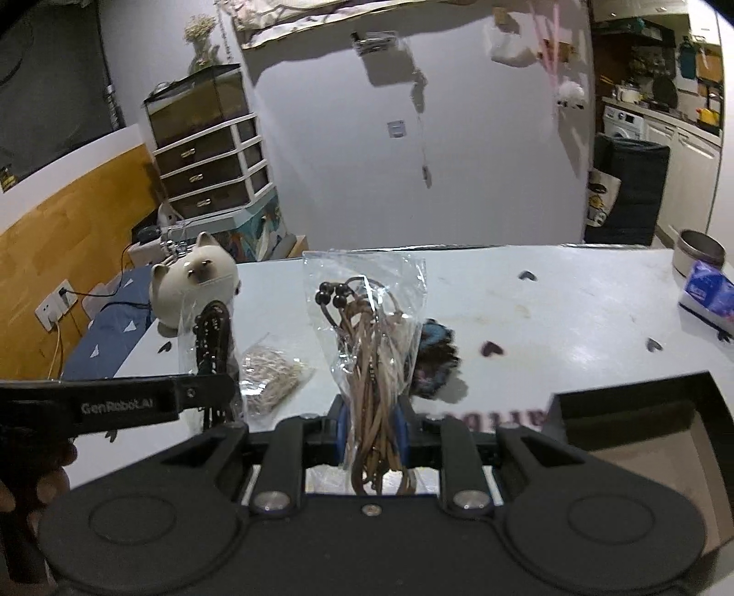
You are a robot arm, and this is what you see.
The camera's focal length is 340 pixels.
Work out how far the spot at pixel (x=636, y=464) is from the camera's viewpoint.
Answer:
23.8 cm
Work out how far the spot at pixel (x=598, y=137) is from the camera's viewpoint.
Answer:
91.3 cm
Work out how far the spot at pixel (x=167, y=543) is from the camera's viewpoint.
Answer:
3.8 cm
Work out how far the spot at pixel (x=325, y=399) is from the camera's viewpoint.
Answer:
38.4 cm
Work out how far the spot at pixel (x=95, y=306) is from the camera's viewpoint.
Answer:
87.7 cm
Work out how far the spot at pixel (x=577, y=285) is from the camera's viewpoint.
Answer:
46.0 cm
